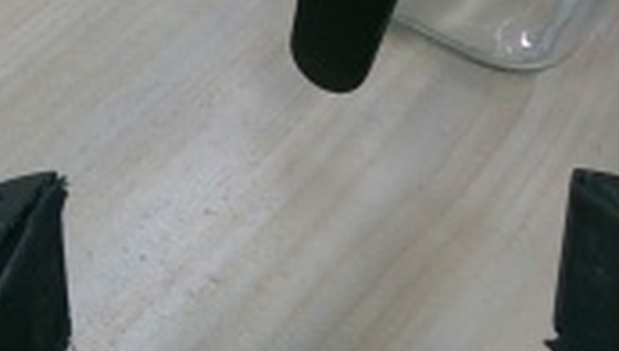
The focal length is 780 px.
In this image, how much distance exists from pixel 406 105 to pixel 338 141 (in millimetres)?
18

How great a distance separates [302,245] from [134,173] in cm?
3.6

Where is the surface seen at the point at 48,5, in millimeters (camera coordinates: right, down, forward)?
(-58, -38, 169)

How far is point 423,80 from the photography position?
0.171 metres

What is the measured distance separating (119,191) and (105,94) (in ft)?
0.076

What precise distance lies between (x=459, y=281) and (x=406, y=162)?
2.6 centimetres

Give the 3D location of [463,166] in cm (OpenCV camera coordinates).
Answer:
(3.1, -0.2, 16.0)

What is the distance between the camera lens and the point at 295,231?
0.148 m

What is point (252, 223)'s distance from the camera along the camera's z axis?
14.8cm

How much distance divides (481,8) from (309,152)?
0.144 ft

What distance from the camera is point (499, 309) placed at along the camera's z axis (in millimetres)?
145

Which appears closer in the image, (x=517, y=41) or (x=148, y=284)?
(x=148, y=284)

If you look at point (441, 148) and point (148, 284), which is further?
point (441, 148)

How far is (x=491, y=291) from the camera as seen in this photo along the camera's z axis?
5.78 inches

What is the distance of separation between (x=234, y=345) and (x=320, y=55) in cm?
5.3

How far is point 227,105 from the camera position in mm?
161

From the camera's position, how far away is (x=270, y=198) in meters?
0.151

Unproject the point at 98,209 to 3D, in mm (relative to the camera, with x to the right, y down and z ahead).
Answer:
(-40, 6, 145)

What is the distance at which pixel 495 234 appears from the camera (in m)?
0.153

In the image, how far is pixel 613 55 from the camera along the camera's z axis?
7.13 inches
